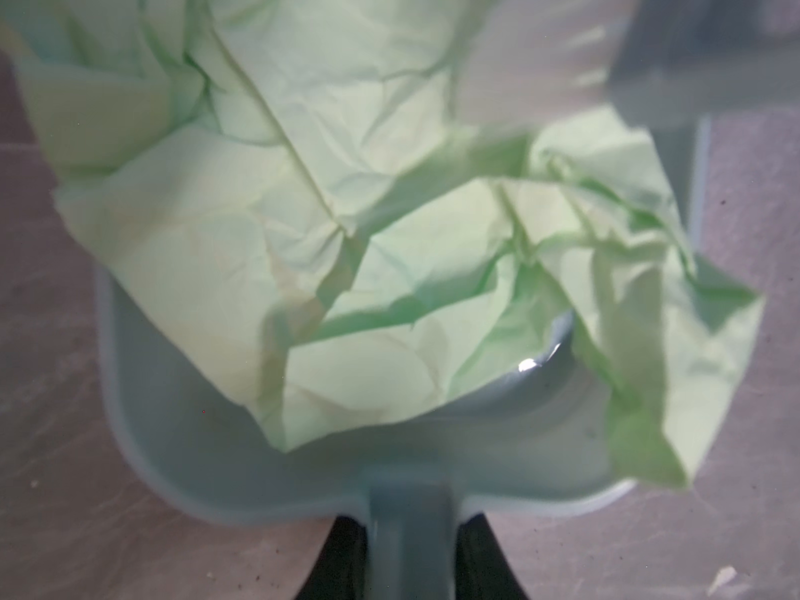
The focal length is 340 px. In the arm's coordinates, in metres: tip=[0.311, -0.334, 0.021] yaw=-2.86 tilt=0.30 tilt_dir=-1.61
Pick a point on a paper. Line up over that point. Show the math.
Paper: pixel (357, 234)
Where the gripper would land: (405, 470)
Error right in the image ≈ -0.011 m
Error up in the image ≈ 0.066 m
Image right, in the arm's axes = (cos(yaw), sin(yaw)) = (cos(-2.86), sin(-2.86)) = (-0.961, -0.278)
Image up, in the arm's axes = (-sin(yaw), cos(yaw)) = (0.278, -0.961)
Move = error right × image right + error up × image up = -0.011 × (-0.961, -0.278) + 0.066 × (0.278, -0.961) = (0.029, -0.060) m
Goal = tip + move = (0.311, -0.334) + (0.029, -0.060) = (0.340, -0.394) m
Length of the move = √(0.029² + (-0.060)²) = 0.067 m
Already lined up (within 0.02 m)? 0.067 ≥ 0.02, so no
